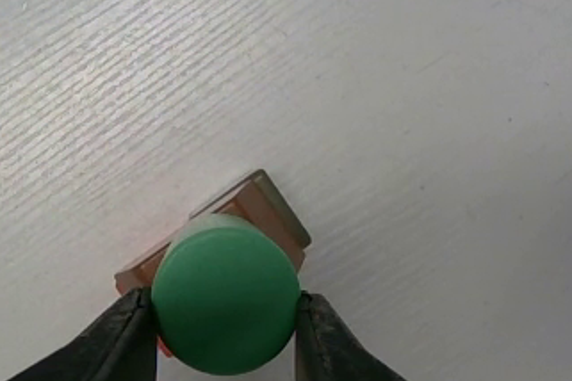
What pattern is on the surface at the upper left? It has fine, roughly parallel diagonal lines, like a grain.
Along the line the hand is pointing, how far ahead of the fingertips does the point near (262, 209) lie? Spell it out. Fifty-eight millimetres
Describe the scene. A dark two-fingered gripper holds an object with a round green top above a pale surface. Beneath it, partly hidden, are brownish, angular shapes with a bit of red showing. The rest of the surface looks mostly empty apart from a few small specks.
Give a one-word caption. Grasping
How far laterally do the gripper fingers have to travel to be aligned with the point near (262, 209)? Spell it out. Right eight millimetres
